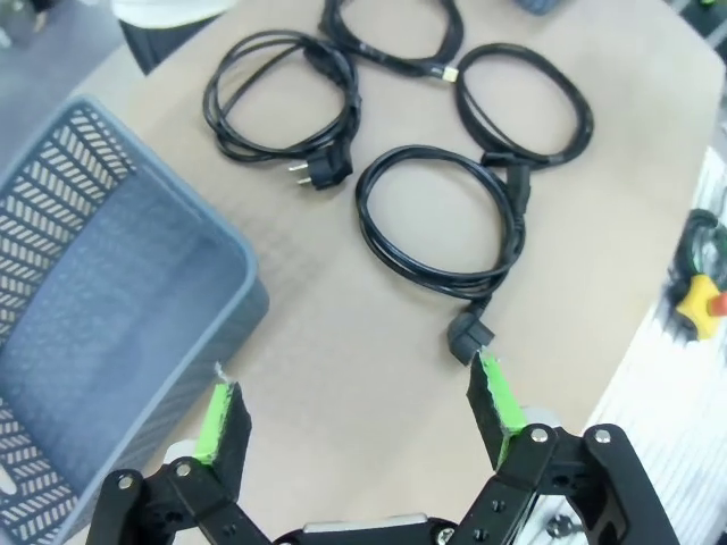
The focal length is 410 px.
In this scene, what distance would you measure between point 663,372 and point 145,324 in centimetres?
68.9

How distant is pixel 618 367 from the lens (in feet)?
1.180

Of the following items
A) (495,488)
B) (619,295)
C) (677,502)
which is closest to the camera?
(495,488)

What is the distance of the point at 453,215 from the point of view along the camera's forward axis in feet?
1.235

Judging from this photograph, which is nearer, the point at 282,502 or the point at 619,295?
the point at 282,502

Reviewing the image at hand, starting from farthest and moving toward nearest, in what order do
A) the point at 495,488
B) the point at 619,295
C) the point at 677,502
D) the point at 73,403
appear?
the point at 677,502 → the point at 619,295 → the point at 73,403 → the point at 495,488

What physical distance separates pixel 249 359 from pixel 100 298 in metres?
0.160

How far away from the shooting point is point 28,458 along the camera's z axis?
0.274m

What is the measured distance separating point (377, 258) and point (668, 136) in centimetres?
43.7

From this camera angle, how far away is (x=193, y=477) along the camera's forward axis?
89 mm

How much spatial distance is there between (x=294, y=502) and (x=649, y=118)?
60.7cm

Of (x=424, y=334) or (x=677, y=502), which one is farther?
(x=677, y=502)

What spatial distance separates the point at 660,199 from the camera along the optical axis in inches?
15.83

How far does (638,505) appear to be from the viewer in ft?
0.211

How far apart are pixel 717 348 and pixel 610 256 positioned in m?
0.408

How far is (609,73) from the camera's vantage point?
1.421ft

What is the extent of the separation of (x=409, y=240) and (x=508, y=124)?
17.5 centimetres

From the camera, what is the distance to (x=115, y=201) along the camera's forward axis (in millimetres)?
353

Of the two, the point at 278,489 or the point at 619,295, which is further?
the point at 619,295

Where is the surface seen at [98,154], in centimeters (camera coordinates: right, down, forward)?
(-23.8, -11.1, 30.5)

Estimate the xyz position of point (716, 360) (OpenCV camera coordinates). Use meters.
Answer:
(0.611, 0.142, 0.516)

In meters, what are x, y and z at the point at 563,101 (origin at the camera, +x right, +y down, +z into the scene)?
(0.235, -0.208, 0.414)

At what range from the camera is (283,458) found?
12.77 inches
